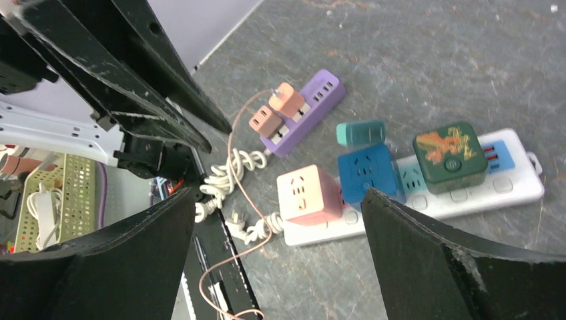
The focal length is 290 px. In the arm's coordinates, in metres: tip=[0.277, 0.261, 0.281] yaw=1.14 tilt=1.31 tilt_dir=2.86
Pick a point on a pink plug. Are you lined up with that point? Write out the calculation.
Pink plug: at (307, 187)
Going straight down, the gripper lands at: (386, 242)
Gap right in the picture ~ -0.068 m
Gap up in the picture ~ 0.061 m
Picture right, in the arm's axes = (cos(yaw), sin(yaw)) = (cos(1.14), sin(1.14)) = (0.418, 0.909)
Picture up, in the arm's axes = (-sin(yaw), cos(yaw)) = (-0.909, 0.418)
Move = gap right * picture right + gap up * picture up = -0.068 * (0.418, 0.909) + 0.061 * (-0.909, 0.418) = (-0.084, -0.036) m
Target = tip + move = (0.277, 0.261) + (-0.084, -0.036) = (0.193, 0.225) m
Length of the move = sqrt((-0.084)**2 + (-0.036)**2) = 0.091 m
Lined up (within 0.02 m)? 0.091 >= 0.02, so no
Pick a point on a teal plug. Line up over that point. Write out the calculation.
Teal plug: at (362, 133)
Going straight down, the gripper lands at: (386, 242)
Gap right in the picture ~ 0.009 m (as if seen from straight overhead; perspective puts the point's pixel left of the landing spot)
Gap up in the picture ~ 0.109 m
Picture right, in the arm's axes = (cos(yaw), sin(yaw)) = (cos(1.14), sin(1.14)) = (0.418, 0.909)
Picture up, in the arm's axes = (-sin(yaw), cos(yaw)) = (-0.909, 0.418)
Move = gap right * picture right + gap up * picture up = 0.009 * (0.418, 0.909) + 0.109 * (-0.909, 0.418) = (-0.095, 0.054) m
Target = tip + move = (0.277, 0.261) + (-0.095, 0.054) = (0.182, 0.315) m
Length of the move = sqrt((-0.095)**2 + 0.054**2) = 0.109 m
Lined up to begin with (within 0.02 m)? 0.109 >= 0.02, so no
